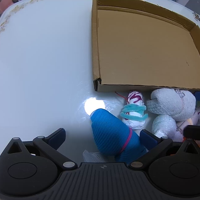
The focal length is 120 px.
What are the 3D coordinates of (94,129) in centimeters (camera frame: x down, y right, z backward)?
(3.6, -0.7, -14.1)

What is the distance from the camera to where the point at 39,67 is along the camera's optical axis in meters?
0.173

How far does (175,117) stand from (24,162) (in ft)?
0.608

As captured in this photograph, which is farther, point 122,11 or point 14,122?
point 122,11

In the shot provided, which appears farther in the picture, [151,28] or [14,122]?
[151,28]

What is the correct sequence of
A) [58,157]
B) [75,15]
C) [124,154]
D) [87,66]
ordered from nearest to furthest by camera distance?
[58,157] → [124,154] → [87,66] → [75,15]

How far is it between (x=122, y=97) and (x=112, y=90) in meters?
0.019

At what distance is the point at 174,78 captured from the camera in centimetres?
18.5

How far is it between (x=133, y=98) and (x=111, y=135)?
60 millimetres

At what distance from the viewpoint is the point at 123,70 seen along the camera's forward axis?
7.04 inches

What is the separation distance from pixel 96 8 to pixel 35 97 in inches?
8.47

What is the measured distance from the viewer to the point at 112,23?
0.655 ft

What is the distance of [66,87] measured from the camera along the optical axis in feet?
0.557

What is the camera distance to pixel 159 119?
141mm

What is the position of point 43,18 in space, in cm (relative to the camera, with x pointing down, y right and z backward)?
(-19.4, -13.6, -19.8)

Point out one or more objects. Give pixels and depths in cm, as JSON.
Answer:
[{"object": "blue roll", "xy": [113, 135], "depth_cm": 13.3}]

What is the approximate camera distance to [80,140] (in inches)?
6.15

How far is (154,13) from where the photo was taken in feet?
0.680
